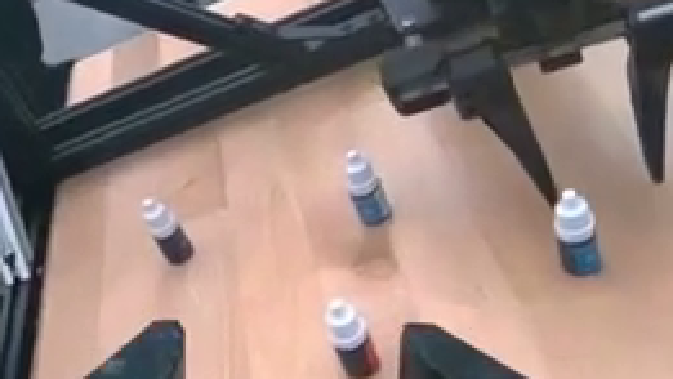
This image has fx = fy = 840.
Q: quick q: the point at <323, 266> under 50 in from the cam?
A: Yes
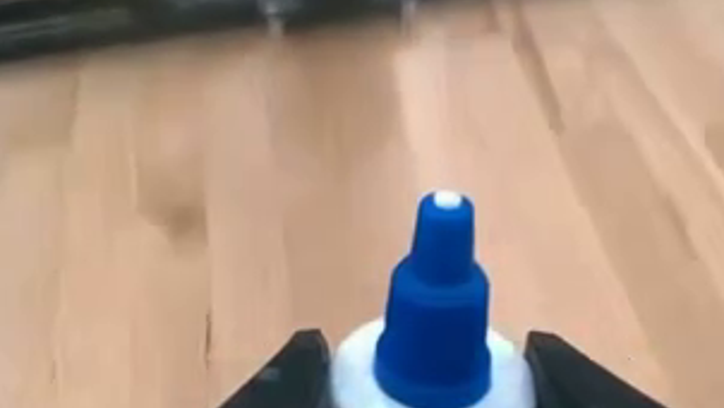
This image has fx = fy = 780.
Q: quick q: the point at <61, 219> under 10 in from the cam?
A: No
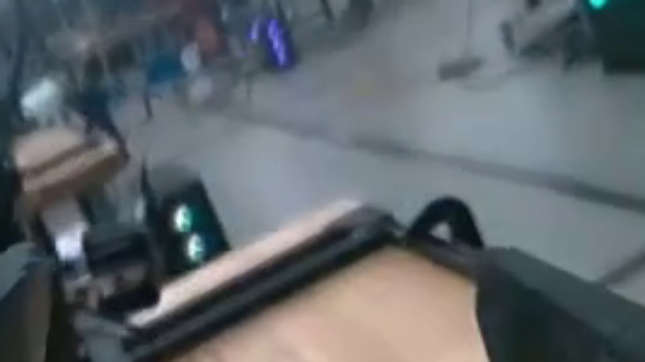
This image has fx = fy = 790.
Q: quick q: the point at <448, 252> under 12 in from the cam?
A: No
